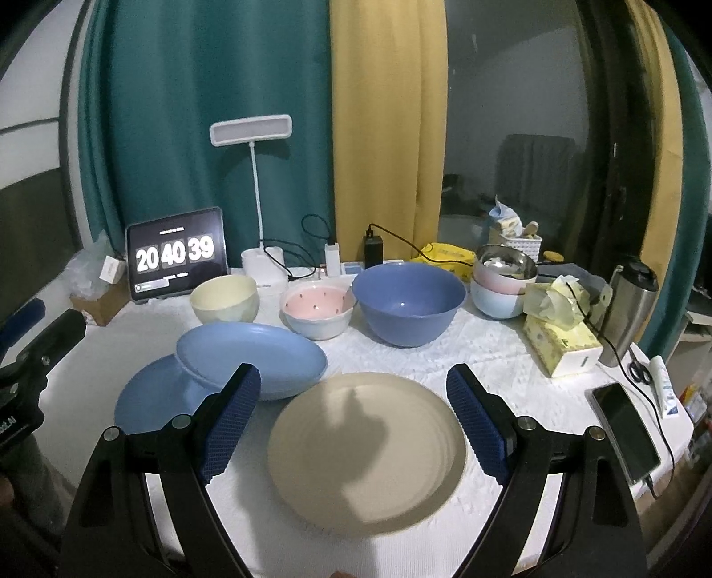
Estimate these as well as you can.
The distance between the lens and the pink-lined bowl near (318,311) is 47 cm.
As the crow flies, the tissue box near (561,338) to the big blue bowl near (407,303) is 26 cm.
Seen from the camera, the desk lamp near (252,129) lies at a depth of 41 cm.
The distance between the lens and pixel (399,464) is 23 cm.
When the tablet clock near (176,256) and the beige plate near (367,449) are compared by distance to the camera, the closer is the beige plate.
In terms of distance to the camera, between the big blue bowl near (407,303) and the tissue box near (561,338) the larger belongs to the big blue bowl.
